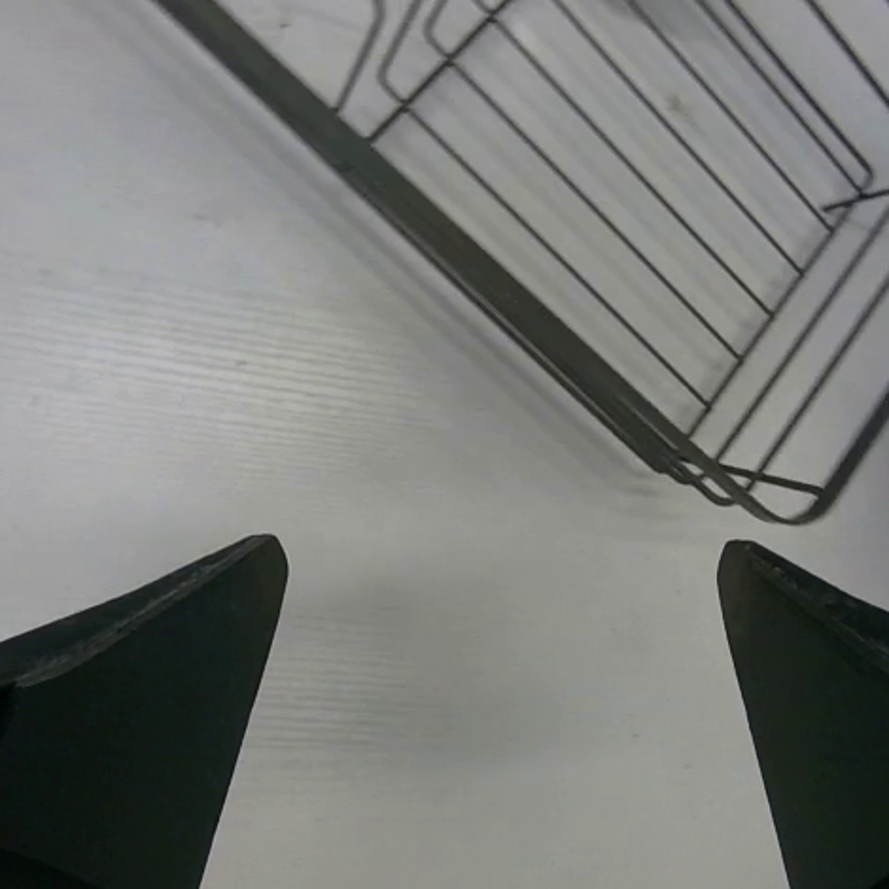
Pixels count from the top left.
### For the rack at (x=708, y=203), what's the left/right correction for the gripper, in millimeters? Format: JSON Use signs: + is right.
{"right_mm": 94}

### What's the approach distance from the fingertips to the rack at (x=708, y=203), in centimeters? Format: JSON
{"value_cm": 25.8}

